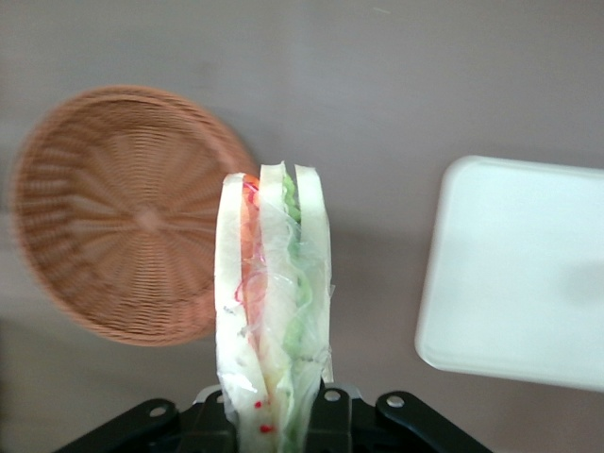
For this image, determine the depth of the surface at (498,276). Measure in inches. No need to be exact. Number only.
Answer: 17
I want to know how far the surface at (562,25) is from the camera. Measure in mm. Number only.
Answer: 395
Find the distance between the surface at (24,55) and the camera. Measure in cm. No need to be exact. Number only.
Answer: 43
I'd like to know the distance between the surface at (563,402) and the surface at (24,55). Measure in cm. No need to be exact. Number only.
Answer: 80
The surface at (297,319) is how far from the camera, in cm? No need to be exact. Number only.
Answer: 11
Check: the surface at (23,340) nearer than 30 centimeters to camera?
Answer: No
